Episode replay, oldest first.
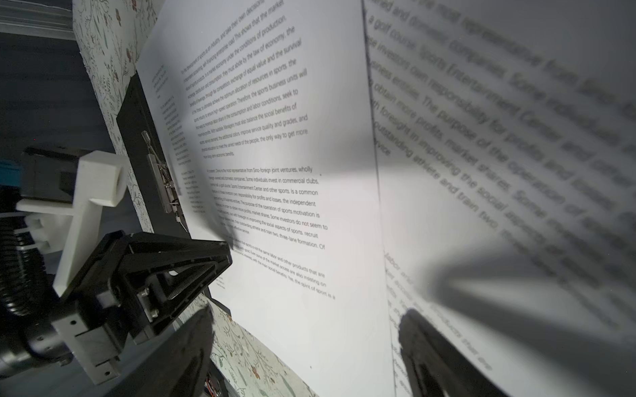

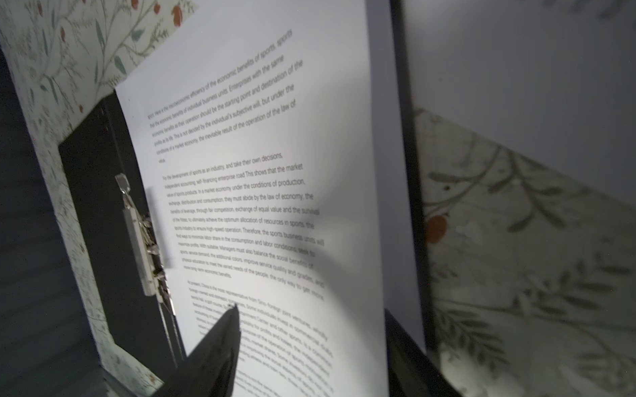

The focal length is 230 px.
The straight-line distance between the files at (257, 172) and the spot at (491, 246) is 10.5 cm.
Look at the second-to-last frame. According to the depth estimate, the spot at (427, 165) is 8.8 cm from the camera.
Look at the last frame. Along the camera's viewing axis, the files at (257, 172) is 12.2 cm out.
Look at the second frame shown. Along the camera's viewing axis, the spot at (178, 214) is 17.4 cm out.
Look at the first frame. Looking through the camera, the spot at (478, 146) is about 7.6 cm away.
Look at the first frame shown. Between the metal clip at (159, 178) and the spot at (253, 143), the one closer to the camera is the spot at (253, 143).
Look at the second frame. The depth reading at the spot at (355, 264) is 10.5 cm.
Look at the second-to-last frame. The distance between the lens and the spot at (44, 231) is 14.4 cm.
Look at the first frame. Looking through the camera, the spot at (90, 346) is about 14.0 cm away.
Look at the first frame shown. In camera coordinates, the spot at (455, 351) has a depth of 7.3 cm.
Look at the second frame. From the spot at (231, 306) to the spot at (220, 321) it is 9.3 cm.
